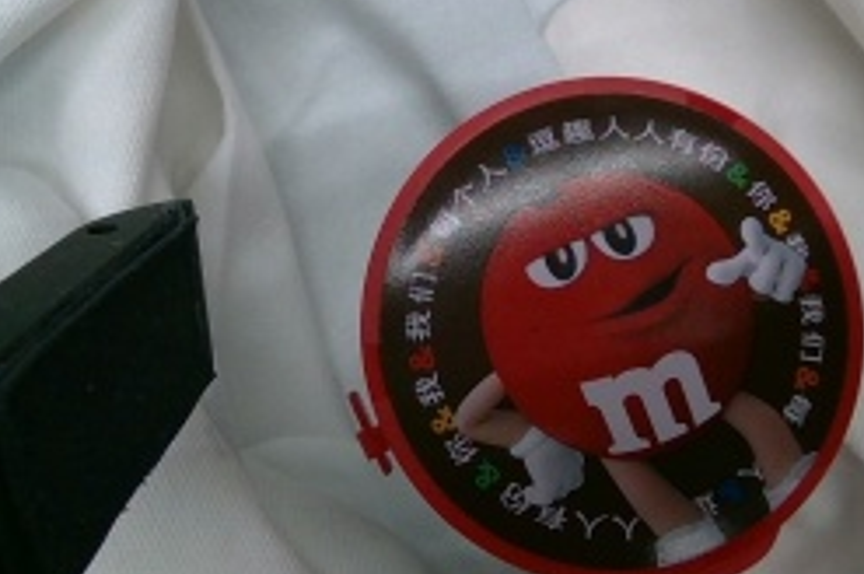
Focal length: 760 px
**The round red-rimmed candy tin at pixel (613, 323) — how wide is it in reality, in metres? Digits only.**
0.064

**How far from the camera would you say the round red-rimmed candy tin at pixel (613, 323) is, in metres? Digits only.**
0.094

